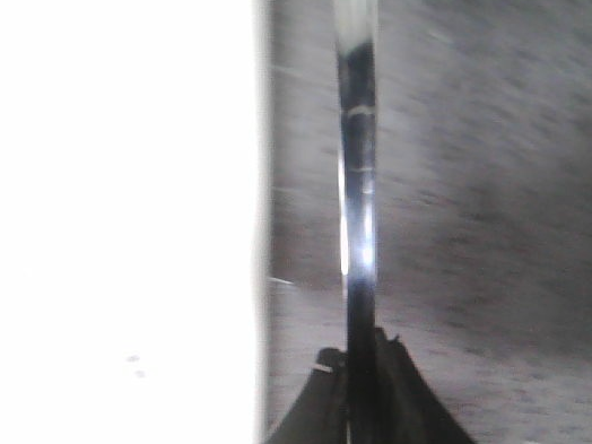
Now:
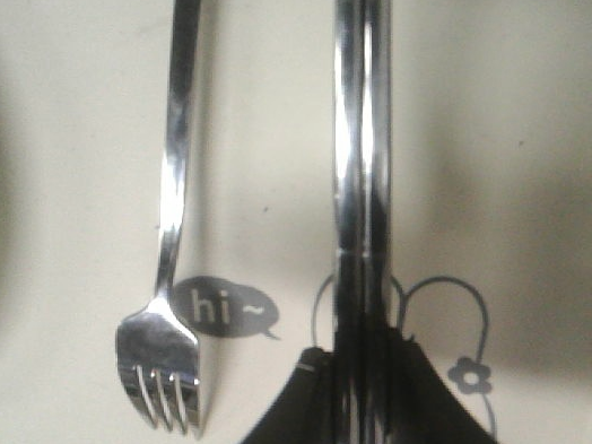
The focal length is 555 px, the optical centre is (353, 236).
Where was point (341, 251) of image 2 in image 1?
moved
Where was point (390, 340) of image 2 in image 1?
on the gripper
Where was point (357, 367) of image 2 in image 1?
moved
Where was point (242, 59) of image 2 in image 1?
out of view
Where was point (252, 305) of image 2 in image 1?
out of view
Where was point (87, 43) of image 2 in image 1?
out of view
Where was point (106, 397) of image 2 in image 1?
out of view
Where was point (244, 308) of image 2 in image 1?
out of view
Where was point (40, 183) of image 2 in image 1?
out of view
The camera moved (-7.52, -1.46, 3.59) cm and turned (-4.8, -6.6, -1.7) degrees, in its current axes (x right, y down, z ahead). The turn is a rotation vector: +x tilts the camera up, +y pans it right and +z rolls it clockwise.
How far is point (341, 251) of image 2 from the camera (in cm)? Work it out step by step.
Same point in image 1: it moved, so can't triangulate
Estimated depth ≈ 11.2 cm
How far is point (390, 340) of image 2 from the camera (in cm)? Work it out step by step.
Same point in image 1: it moves with the camera, so can't triangulate
Estimated depth ≈ 11.7 cm
